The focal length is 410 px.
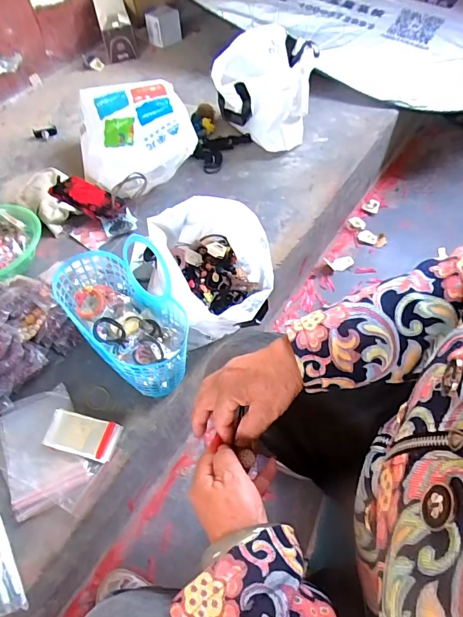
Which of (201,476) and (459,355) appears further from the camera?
(201,476)

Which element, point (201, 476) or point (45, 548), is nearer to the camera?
point (201, 476)

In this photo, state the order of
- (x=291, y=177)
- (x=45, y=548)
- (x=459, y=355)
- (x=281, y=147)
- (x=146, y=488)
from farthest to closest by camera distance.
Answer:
1. (x=281, y=147)
2. (x=291, y=177)
3. (x=146, y=488)
4. (x=45, y=548)
5. (x=459, y=355)

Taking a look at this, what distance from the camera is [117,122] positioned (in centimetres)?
109.0

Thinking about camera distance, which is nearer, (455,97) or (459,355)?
(459,355)

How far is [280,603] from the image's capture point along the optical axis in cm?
26.1

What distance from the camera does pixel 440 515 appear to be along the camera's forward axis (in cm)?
20.9

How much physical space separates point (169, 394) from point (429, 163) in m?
1.178

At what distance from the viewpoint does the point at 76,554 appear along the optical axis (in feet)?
2.060

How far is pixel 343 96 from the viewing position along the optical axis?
4.204 ft

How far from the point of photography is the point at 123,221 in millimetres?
1003

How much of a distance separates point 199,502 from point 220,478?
27mm

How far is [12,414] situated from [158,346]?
11.76 inches

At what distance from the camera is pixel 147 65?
5.184 ft

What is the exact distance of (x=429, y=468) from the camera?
0.235 metres

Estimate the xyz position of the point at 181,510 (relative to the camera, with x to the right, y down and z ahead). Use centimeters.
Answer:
(-9.7, 39.2, 76.8)

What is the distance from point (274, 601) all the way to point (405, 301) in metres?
0.251

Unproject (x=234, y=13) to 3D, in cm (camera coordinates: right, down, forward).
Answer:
(0.6, -100.1, 144.5)

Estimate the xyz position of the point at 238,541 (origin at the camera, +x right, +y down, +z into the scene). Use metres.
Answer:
(0.005, 0.174, 0.296)

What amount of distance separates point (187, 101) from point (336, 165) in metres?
0.645

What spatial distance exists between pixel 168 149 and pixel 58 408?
0.694 m

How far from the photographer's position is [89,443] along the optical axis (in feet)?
2.185

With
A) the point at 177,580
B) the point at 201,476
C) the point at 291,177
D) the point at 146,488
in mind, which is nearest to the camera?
the point at 201,476
